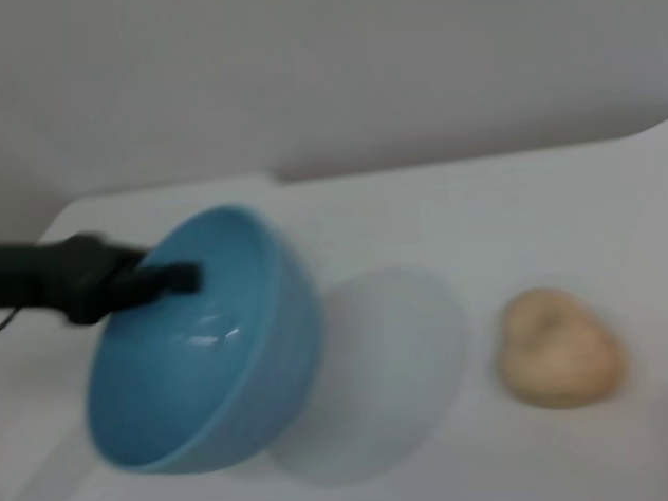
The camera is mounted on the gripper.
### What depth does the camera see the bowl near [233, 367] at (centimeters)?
Approx. 42.8 centimeters

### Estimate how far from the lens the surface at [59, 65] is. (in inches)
Approx. 24.5 inches

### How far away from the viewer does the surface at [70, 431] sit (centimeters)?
Approx. 54.2 centimeters

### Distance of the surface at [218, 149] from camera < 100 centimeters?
Yes

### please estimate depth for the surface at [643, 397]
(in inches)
Approx. 11.9 inches

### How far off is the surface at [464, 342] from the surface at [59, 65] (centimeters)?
Approx. 47.8 centimeters

